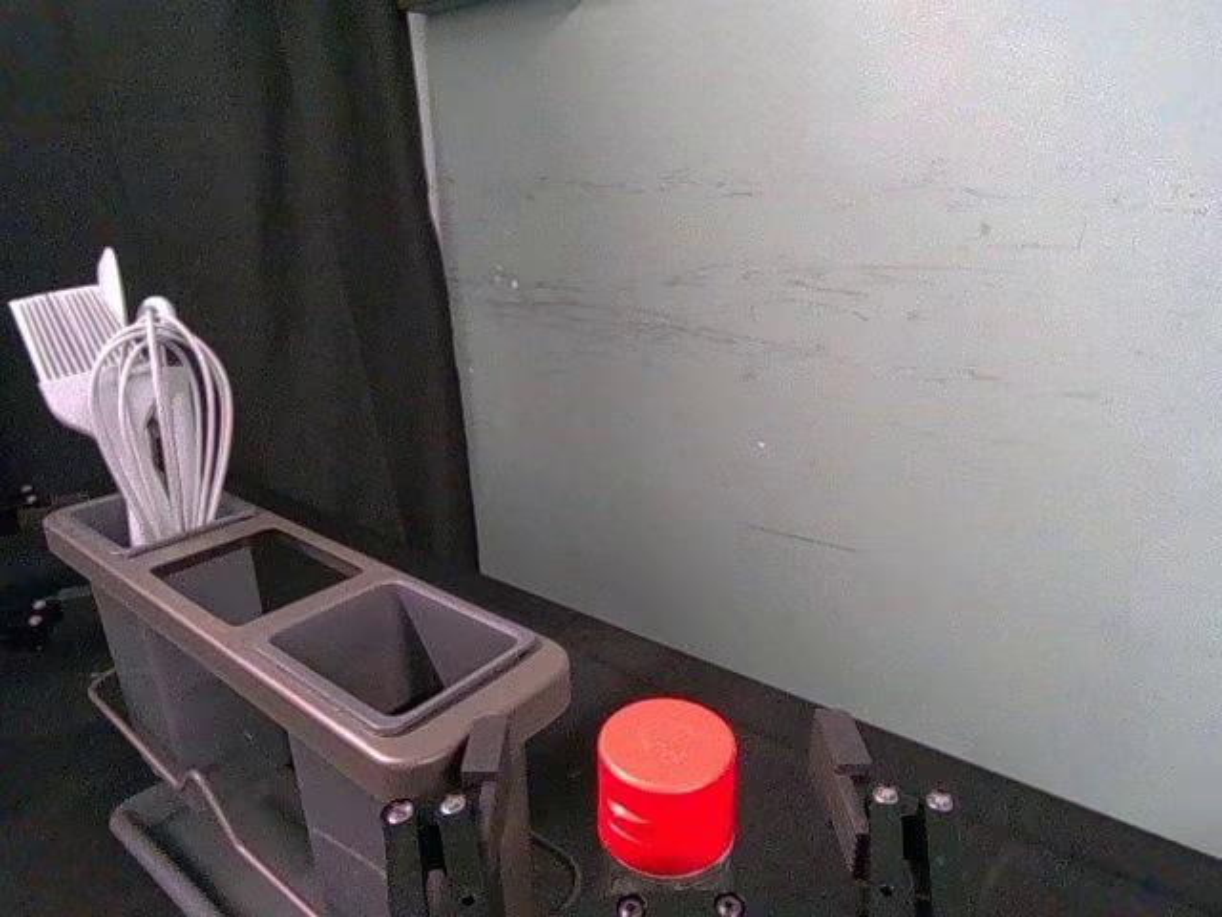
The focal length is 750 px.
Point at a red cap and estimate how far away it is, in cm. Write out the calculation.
Position in the image: (669, 753)
Endpoints: (667, 700), (667, 875)
Size in pixels = 875 - 700 = 175 px
Real size: about 3.6 cm
Distance = focal length * real size / size in pixels = 750 * 3.6 / 175 = 15.4 cm
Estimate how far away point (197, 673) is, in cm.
29.2
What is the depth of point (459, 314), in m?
0.960
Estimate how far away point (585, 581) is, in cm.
95.9
